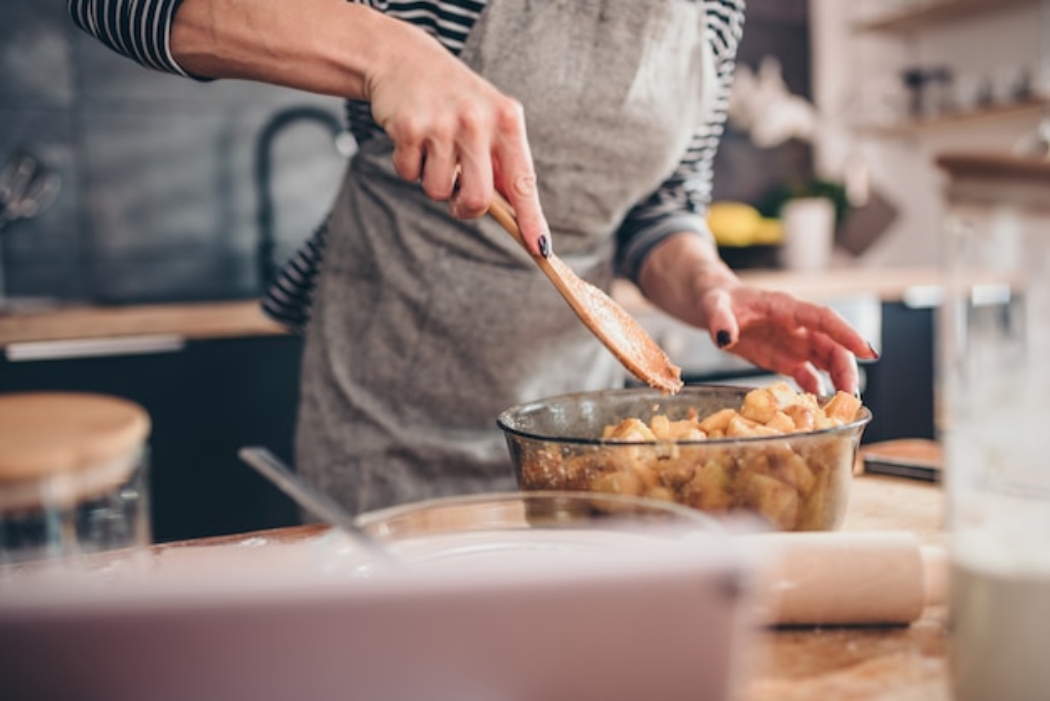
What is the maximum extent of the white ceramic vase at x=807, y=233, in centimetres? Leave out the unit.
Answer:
13
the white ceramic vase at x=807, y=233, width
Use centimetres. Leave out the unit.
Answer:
10
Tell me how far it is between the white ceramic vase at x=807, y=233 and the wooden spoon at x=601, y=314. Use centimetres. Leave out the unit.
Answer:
187
